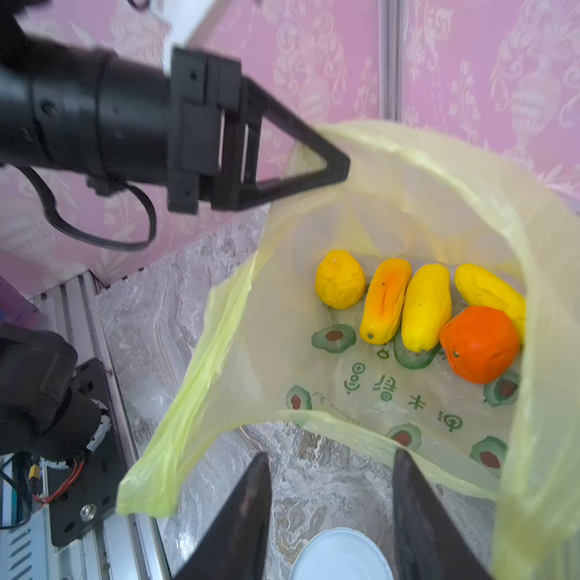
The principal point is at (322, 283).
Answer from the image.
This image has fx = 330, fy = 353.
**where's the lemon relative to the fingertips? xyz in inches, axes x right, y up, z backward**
(0.6, 2.2, -12.6)

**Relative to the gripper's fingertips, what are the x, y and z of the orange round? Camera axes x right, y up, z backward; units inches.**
(6.0, -0.3, -9.2)

